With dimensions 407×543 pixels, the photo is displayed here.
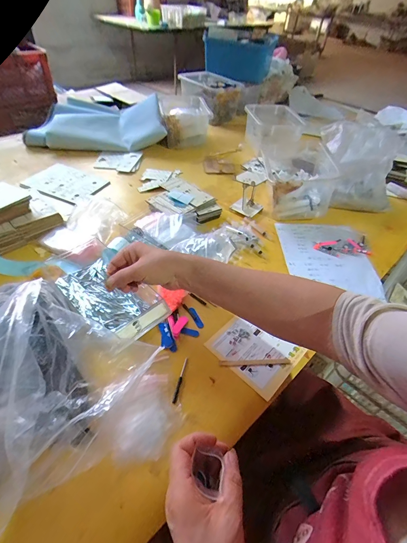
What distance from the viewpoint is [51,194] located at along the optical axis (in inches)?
31.00

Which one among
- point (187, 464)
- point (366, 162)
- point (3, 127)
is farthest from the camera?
point (3, 127)

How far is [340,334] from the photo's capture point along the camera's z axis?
32.7cm

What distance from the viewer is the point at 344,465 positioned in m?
0.426

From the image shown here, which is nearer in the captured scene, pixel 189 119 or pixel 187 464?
pixel 187 464

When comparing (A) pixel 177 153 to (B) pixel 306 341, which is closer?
(B) pixel 306 341

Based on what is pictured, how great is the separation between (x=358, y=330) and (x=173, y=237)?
0.422 meters

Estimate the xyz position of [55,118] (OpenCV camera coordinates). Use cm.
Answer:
(-53.9, -55.5, 102.6)

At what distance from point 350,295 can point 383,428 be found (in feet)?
1.111

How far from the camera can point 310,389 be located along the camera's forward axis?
1.958 ft

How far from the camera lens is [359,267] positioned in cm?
66.3

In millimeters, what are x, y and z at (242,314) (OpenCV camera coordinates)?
(56, 61, 403)

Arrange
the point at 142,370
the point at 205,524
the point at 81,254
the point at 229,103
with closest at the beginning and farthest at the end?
the point at 205,524 → the point at 142,370 → the point at 81,254 → the point at 229,103

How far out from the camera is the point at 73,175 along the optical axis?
0.879 metres

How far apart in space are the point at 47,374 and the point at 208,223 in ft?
1.592

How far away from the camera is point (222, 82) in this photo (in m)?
1.200

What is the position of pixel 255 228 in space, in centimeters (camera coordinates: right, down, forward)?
(13.7, -11.4, 74.9)

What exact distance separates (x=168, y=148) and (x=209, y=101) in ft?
1.215

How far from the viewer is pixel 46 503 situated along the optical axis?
0.333 meters

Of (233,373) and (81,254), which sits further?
(81,254)

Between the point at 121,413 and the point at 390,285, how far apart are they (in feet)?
3.636

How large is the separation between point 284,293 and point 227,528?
0.253m

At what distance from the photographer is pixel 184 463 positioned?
0.973 feet
